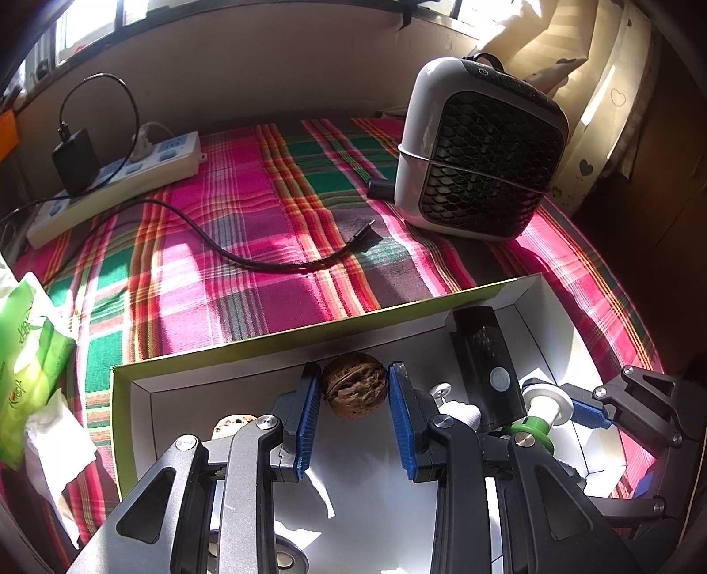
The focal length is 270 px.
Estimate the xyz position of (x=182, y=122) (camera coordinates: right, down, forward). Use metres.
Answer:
(-0.252, -0.265, 0.280)

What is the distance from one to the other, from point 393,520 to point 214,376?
0.349 feet

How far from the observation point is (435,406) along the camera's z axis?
0.290 ft

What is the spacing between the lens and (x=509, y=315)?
164mm

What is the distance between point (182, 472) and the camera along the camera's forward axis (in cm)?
5.1

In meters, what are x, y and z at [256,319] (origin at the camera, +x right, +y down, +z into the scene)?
(-0.052, 0.010, 0.142)

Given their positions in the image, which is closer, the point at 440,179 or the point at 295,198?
the point at 440,179

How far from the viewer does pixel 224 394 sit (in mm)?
116

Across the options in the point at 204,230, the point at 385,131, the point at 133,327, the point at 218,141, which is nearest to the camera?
the point at 133,327

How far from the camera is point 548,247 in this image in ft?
0.737

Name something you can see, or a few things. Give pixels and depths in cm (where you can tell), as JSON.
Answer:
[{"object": "power strip", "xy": [119, 177]}, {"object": "charger", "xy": [75, 161]}, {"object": "green tissue pack", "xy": [31, 367]}, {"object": "walnut", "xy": [354, 384], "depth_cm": 10.6}, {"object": "plaid cloth", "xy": [265, 186], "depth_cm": 21.4}, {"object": "white-lined box", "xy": [526, 292], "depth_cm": 15.7}]

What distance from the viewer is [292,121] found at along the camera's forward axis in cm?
31.4

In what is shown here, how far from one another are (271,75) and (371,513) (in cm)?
48.1

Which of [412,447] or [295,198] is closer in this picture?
[412,447]

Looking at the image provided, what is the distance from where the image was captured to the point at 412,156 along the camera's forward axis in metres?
0.151

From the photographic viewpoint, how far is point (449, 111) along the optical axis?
119 mm

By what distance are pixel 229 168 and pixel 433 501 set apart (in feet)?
1.011

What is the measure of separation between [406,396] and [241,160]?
0.269m
